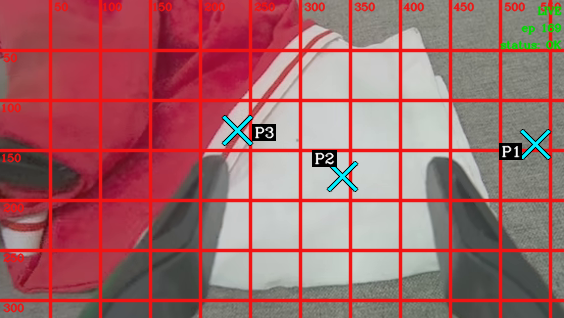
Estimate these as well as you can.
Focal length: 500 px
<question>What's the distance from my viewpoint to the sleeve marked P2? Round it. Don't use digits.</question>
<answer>eight inches</answer>
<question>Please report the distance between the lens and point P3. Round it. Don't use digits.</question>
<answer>nine inches</answer>
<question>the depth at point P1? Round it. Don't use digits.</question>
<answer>eight inches</answer>
